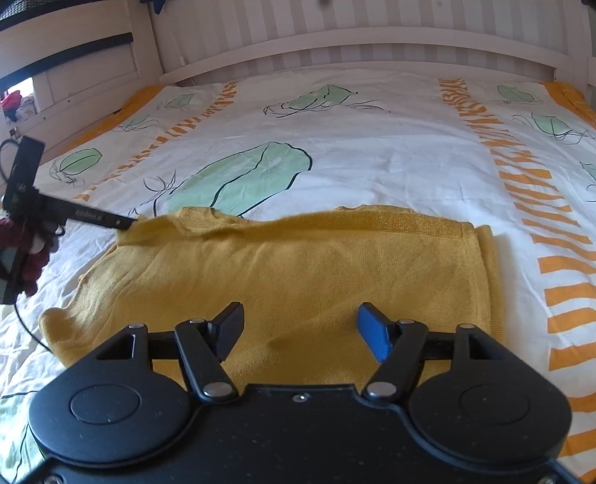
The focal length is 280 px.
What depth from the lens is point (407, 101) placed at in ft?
2.042

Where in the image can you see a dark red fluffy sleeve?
[34,257]

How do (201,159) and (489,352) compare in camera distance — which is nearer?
(489,352)

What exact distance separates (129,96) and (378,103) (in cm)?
114.8

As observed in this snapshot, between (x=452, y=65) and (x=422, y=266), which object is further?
(x=452, y=65)

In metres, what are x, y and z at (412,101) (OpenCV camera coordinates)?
(0.285, -0.367, 0.607)

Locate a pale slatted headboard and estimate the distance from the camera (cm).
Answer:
[373, 41], 80.5 cm

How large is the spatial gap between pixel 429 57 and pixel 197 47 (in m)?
1.049

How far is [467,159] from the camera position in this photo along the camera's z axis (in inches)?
12.81

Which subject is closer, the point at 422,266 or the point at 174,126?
the point at 422,266

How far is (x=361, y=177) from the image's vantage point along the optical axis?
13.23 inches

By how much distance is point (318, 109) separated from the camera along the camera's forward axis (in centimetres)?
66.0

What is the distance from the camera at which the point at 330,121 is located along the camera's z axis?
55.4 centimetres

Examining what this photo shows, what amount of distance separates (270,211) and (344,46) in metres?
0.951

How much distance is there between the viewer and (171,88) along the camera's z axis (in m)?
1.071

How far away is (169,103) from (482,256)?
1248 millimetres

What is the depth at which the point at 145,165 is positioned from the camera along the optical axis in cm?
59.0

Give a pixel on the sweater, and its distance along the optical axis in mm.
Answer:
[298, 268], 224 mm

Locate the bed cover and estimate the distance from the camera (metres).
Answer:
(373, 149), 0.402 metres

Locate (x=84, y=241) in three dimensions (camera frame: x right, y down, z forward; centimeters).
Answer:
(-35.9, -0.5, 35.9)

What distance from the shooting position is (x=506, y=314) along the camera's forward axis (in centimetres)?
15.3
